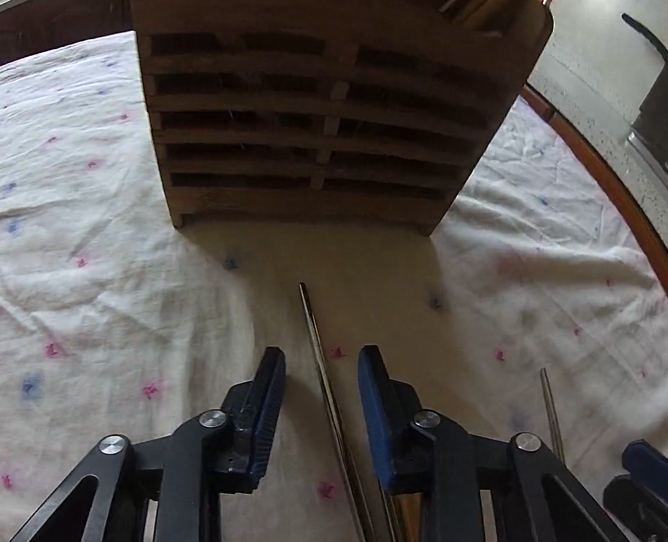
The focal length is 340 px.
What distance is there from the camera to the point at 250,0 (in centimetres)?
7.5

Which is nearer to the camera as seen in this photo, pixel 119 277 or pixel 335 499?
pixel 335 499

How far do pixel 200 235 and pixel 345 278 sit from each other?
2.81 inches

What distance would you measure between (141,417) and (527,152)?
36.4 centimetres

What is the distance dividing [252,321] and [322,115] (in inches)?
3.35

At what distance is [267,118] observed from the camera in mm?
116

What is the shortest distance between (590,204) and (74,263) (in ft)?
1.355

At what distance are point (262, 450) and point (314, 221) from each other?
118 millimetres

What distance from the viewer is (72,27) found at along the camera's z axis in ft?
2.045

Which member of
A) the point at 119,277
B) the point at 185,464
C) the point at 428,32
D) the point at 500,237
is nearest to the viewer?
the point at 185,464

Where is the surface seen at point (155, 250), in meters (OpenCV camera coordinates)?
(-0.082, -0.010, 0.142)

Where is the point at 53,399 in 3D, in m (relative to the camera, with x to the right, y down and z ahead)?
(-0.110, 0.052, 0.094)

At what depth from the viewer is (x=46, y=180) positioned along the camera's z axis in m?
0.148

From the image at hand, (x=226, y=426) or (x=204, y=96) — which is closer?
(x=226, y=426)

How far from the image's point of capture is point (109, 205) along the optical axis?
0.150 m

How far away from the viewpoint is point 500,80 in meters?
0.106

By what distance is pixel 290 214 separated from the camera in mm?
160

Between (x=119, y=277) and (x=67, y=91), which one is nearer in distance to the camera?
(x=119, y=277)

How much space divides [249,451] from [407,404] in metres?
0.045

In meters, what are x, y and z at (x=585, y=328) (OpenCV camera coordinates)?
(0.165, 0.037, 0.176)

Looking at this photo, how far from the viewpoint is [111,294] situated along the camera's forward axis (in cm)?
12.5

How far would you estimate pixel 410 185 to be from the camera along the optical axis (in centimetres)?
15.9

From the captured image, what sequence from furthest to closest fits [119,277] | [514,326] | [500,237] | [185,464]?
[500,237]
[514,326]
[119,277]
[185,464]
